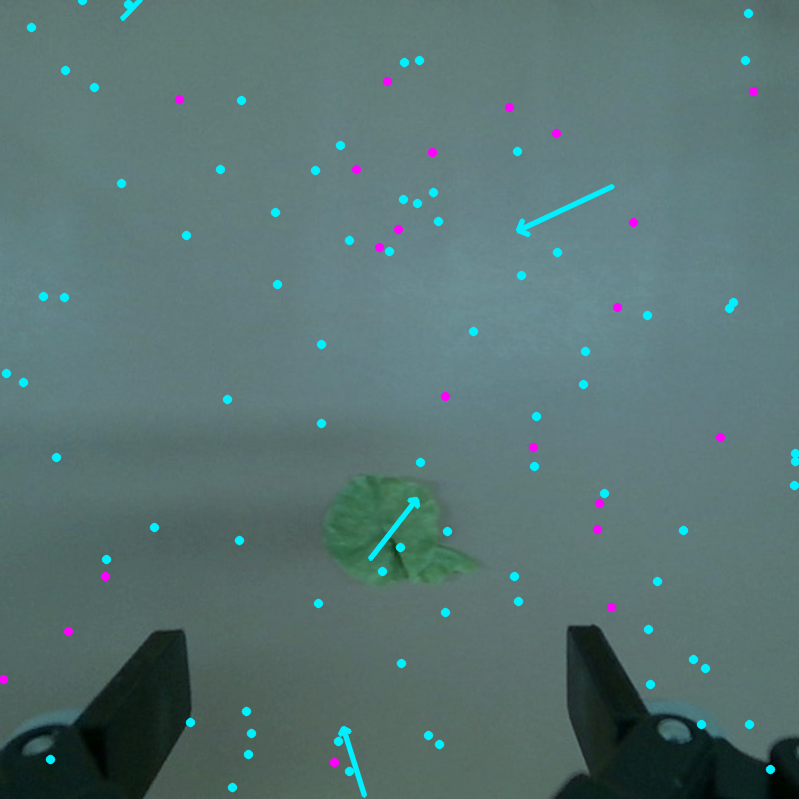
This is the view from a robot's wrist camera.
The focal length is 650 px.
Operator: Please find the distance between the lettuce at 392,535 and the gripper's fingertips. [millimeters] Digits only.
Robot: 443
